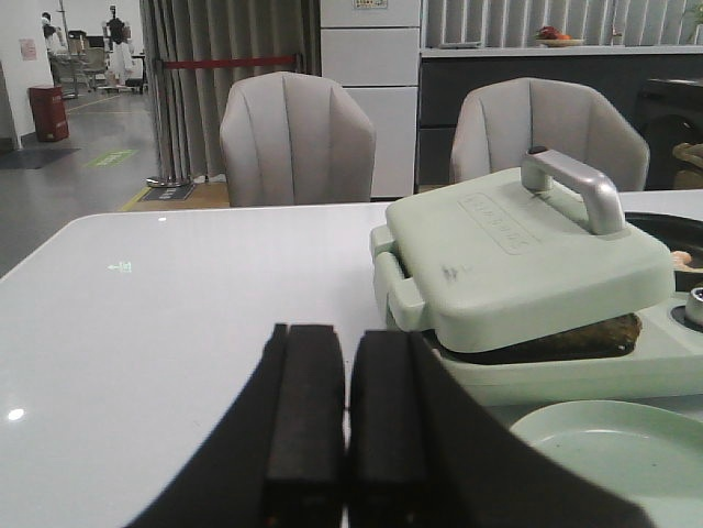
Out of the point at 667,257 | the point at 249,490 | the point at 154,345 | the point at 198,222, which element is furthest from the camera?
the point at 198,222

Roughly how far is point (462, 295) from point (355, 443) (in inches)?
11.52

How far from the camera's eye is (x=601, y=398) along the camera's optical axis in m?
0.381

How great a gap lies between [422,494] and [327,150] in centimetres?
170.9

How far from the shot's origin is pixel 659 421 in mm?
368

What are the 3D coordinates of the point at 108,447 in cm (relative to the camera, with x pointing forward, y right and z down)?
(37.6, -16.9, 14.3)

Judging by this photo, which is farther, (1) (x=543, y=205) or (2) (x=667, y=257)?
(1) (x=543, y=205)

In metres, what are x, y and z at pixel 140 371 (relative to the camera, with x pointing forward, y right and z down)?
(0.461, -0.181, 0.112)

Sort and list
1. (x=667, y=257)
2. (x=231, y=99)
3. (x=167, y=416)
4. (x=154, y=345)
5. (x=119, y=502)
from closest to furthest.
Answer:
(x=119, y=502)
(x=667, y=257)
(x=167, y=416)
(x=154, y=345)
(x=231, y=99)

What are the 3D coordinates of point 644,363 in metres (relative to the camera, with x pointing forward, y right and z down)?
(0.370, 0.199, 0.084)

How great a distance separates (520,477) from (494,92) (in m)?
1.433

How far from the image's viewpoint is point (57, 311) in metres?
0.563

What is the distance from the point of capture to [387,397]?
92 millimetres

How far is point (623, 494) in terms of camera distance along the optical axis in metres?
0.327

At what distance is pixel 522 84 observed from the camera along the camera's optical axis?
4.664 ft

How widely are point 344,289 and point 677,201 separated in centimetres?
64.3

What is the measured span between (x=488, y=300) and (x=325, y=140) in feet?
4.741

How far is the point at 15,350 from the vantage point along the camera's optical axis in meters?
0.495

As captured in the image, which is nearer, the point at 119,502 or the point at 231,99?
the point at 119,502

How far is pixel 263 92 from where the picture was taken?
1692 mm

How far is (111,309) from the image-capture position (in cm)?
56.7

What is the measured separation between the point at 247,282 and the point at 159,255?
0.156 metres

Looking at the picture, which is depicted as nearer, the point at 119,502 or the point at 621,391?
the point at 119,502
